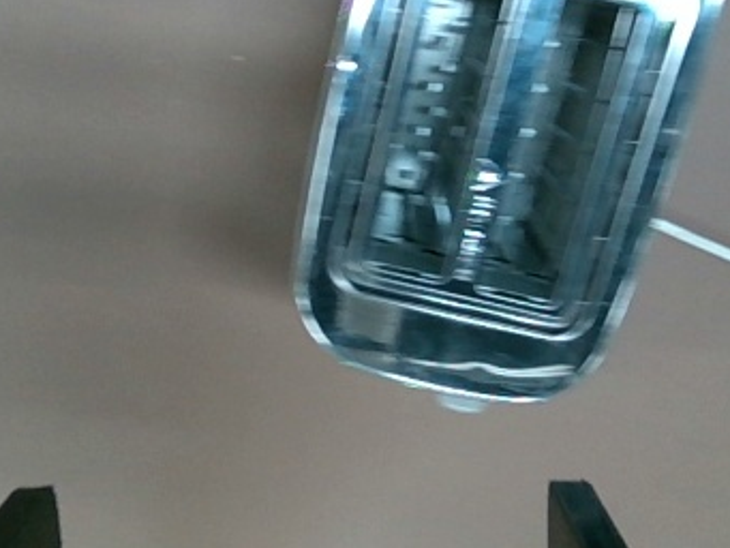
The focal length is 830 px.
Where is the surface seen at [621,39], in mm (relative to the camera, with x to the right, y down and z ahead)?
(114, -104, 360)

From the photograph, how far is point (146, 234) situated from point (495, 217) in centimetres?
28.3

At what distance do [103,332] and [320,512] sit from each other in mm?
206

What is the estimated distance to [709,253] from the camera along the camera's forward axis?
0.553 metres

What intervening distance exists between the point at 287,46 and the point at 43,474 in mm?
365

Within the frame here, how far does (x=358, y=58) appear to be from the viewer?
350 mm

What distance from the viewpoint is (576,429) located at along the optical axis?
0.600 metres

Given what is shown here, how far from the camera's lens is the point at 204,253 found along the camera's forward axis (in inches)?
22.23

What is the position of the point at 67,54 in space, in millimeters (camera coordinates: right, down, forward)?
(-193, -142, 523)

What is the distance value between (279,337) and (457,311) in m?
0.229

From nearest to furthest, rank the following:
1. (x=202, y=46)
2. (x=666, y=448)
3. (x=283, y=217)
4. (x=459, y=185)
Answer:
1. (x=459, y=185)
2. (x=202, y=46)
3. (x=283, y=217)
4. (x=666, y=448)

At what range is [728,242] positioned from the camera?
0.550 meters

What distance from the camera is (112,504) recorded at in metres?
0.632

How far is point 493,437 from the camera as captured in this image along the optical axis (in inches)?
23.81

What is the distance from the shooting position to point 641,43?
345 millimetres

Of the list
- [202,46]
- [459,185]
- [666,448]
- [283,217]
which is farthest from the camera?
[666,448]

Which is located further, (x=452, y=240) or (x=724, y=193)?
(x=724, y=193)

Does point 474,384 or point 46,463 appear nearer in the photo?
point 474,384

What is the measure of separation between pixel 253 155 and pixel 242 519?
276 mm

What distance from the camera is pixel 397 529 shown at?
0.633 m

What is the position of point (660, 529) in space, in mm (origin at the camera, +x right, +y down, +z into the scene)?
(216, 186, 625)

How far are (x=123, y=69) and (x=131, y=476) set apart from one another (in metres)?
0.298

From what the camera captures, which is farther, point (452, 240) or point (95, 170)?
point (95, 170)
